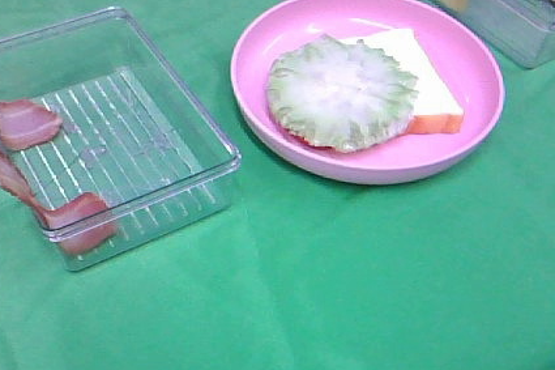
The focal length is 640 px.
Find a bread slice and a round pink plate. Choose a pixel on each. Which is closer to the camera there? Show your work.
Bread slice: at (439, 114), depth ≈ 48.6 cm
Round pink plate: at (334, 12), depth ≈ 55.9 cm
Comparison: 48.6 < 55.9
Answer: bread slice
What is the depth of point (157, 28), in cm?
57.0
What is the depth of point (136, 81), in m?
0.520
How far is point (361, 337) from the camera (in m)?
0.398
